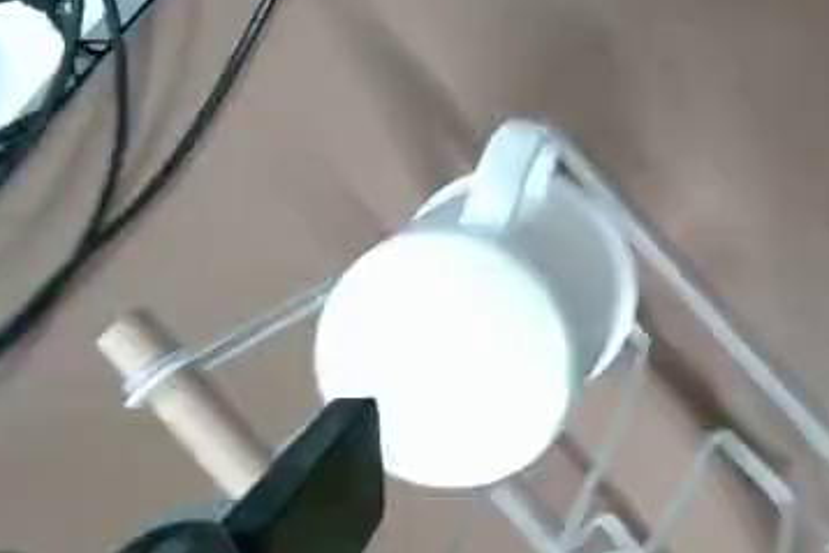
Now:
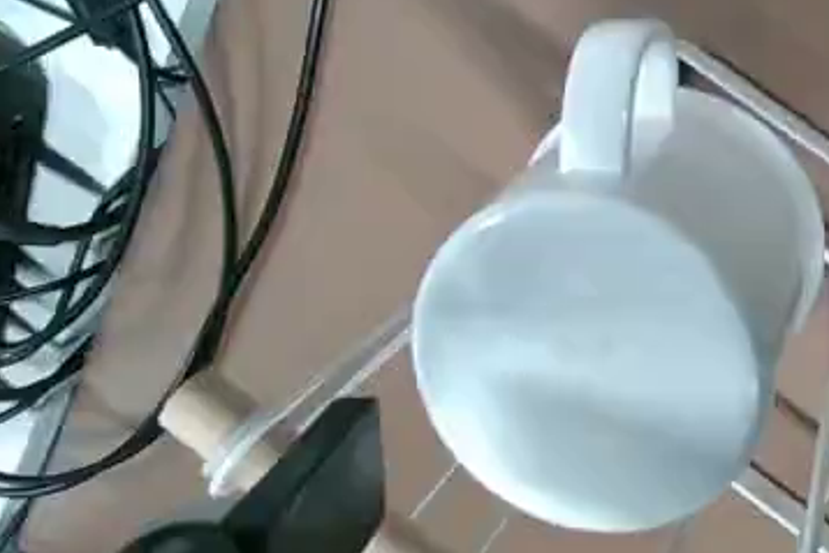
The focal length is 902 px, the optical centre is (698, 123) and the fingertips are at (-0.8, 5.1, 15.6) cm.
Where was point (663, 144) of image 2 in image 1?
[537, 216]
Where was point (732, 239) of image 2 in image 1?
[569, 297]
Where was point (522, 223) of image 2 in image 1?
[431, 255]
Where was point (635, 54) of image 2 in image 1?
[535, 147]
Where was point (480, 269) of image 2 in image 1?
[393, 281]
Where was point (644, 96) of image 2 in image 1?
[534, 178]
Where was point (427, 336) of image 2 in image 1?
[332, 320]
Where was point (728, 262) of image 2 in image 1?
[563, 311]
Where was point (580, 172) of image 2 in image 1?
[477, 223]
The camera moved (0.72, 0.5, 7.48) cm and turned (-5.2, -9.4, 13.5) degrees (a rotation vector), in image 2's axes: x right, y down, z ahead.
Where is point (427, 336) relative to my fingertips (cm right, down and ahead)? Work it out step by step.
Same point in image 1: (332, 320)
Lens distortion: small
Corrected for the turn = (332, 320) rotated by (5.2, 9.4, -13.5) degrees = (541, 287)
Shift in x = 541 - 427 = 114 px
Pixels from centre = 541 - 698 = -157 px
Depth = (focal length * move right - pixels from centre * move ahead) / shift = (902 * 0.72 - (-157) * 7.48) / 114 = (649.44 - (-1174.36)) / 114 = 1823.8 / 114 = 16.0 cm
Right of the camera = (x - centre x) * depth / focal length = (427 - 698) * 16.0 / 902 = -4.8 cm
Down from the camera = (y - centre y) * depth / focal length = (336 - 123) * 16.0 / 902 = 3.8 cm
Offset = (right, down, depth) - fingertips = (-4.8, 3.8, 16.0) - (-0.8, 5.1, 15.6) = (-4.0, -1.3, 0.4) cm
Is that point where the fingertips would close? maybe
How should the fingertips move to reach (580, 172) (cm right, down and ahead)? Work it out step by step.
Same point in image 1: (477, 223)
Lens distortion: small
Corrected for the turn = (477, 223) rotated by (5.2, 9.4, -13.5) degrees = (648, 170)
Shift in x = 648 - 580 = 68 px
Pixels from centre = 648 - 698 = -50 px
Depth = (focal length * move right - pixels from centre * move ahead) / shift = (902 * 0.72 - (-50) * 7.48) / 68 = (649.44 - (-374)) / 68 = 1023.44 / 68 = 15.1 cm
Right of the camera = (x - centre x) * depth / focal length = (580 - 698) * 15.1 / 902 = -2.0 cm
Down from the camera = (y - centre y) * depth / focal length = (172 - 123) * 15.1 / 902 = 0.8 cm
Offset = (right, down, depth) - fingertips = (-2.0, 0.8, 15.1) - (-0.8, 5.1, 15.6) = (-1.2, -4.3, -0.5) cm
Is that point where the fingertips would close? no
